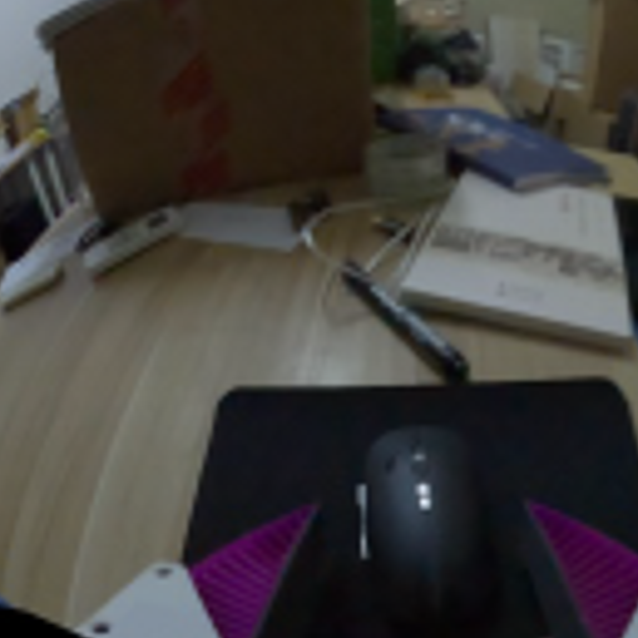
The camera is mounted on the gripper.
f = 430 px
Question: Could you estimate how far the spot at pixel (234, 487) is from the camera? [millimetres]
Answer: 226 mm, roughly.

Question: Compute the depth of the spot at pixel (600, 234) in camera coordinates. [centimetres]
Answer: Close to 33.2 cm.

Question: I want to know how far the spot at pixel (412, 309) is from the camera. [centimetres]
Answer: Its depth is about 31.5 cm.

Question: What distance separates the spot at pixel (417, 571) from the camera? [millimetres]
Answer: Close to 145 mm.

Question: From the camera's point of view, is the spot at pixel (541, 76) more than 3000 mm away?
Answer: No

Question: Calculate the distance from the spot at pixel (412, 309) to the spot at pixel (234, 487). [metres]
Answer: The distance is about 0.179 m.

